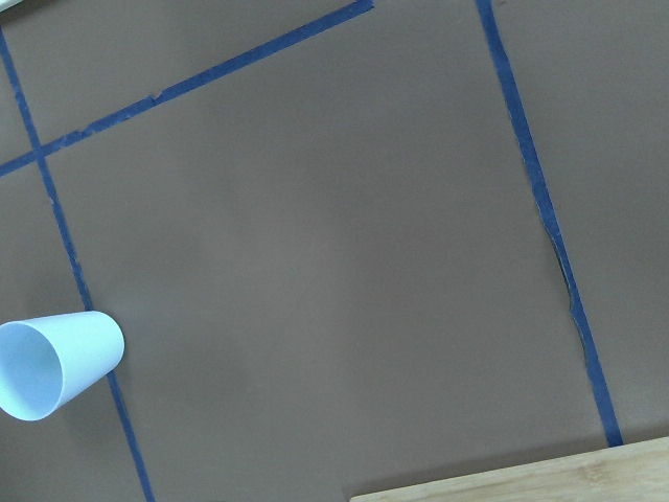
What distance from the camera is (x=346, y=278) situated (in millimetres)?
378

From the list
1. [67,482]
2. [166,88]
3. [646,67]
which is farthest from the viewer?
[67,482]

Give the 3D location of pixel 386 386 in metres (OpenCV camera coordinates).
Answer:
(0.040, 0.107, 0.379)

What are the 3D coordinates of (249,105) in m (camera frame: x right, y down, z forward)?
(-0.069, -0.114, 0.383)

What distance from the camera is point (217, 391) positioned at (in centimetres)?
41.7

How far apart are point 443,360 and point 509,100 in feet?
0.635

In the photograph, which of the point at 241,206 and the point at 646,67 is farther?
the point at 241,206

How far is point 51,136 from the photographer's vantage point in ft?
1.417

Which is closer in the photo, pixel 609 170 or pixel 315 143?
pixel 609 170

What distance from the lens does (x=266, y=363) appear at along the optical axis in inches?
15.86

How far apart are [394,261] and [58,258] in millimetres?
310

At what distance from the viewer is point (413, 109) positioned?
0.353 meters

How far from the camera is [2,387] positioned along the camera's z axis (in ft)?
1.274

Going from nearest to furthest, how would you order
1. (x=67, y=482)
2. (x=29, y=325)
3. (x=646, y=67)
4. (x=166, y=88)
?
(x=646, y=67) < (x=29, y=325) < (x=166, y=88) < (x=67, y=482)

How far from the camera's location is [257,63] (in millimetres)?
379

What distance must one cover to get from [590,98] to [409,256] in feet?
0.532

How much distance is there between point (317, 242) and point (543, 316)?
0.574 feet

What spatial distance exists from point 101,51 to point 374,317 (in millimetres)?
321

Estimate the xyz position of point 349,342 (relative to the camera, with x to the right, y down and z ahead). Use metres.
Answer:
(0.011, 0.074, 0.383)

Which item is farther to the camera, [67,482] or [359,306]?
[67,482]

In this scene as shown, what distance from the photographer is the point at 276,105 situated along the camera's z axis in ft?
1.240

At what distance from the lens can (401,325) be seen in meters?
0.371

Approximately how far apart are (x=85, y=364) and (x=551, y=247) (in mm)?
370
